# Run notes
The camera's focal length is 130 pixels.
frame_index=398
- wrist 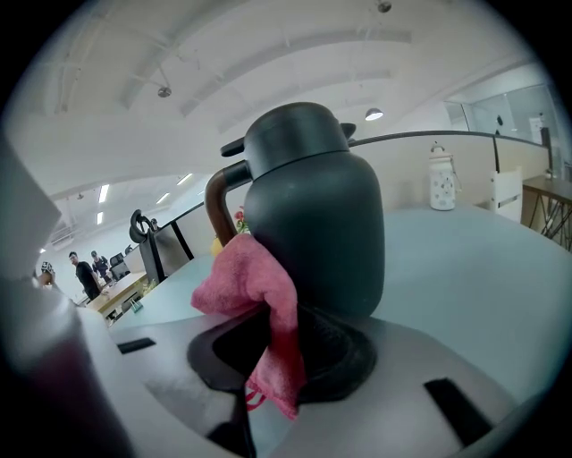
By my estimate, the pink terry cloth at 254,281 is 9.8 centimetres from the camera.
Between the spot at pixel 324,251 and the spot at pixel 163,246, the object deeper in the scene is the spot at pixel 163,246.
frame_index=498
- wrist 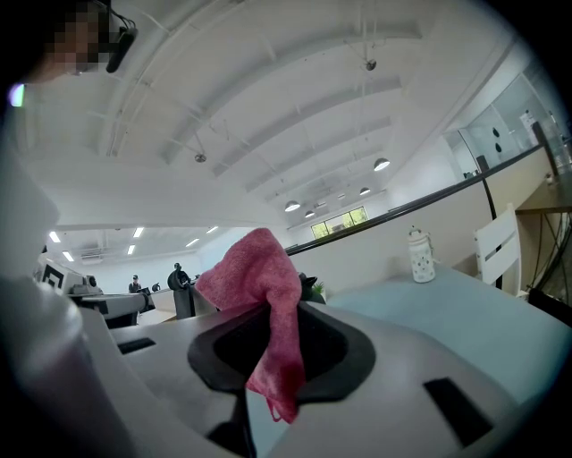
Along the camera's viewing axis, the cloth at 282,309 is 9.0 centimetres out.
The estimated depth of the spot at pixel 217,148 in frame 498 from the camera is 264.3 centimetres.
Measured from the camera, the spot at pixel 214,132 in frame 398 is 307.6 centimetres away.
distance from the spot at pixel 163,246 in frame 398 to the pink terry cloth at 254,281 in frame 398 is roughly 106.8 centimetres
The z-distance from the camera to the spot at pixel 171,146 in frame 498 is 191.9 centimetres.
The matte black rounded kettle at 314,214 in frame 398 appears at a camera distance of 8.2 centimetres.
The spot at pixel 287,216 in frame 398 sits 8.5 centimetres from the camera.
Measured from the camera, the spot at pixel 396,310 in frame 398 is 12.0 centimetres away.
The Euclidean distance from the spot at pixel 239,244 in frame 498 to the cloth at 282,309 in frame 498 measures 5.8 centimetres.
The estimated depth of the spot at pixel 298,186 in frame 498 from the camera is 515.6 centimetres.
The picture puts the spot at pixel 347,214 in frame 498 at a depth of 586.3 centimetres.
